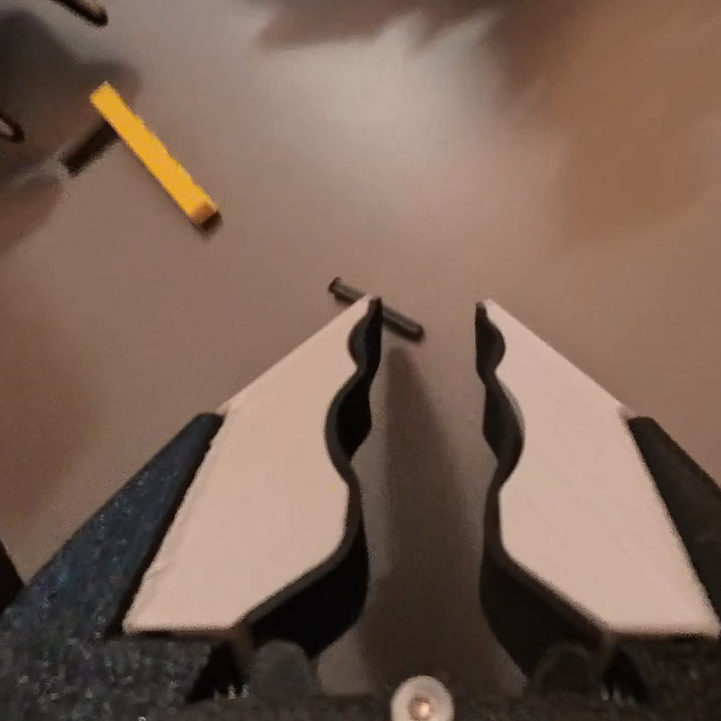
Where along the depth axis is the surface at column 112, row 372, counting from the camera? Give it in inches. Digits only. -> 7.5
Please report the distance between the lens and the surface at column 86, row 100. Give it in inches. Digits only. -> 8.8
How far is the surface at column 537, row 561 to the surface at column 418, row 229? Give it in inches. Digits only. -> 4.8
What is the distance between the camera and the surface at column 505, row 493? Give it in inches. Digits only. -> 3.0
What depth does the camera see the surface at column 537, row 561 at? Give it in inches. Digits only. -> 2.7
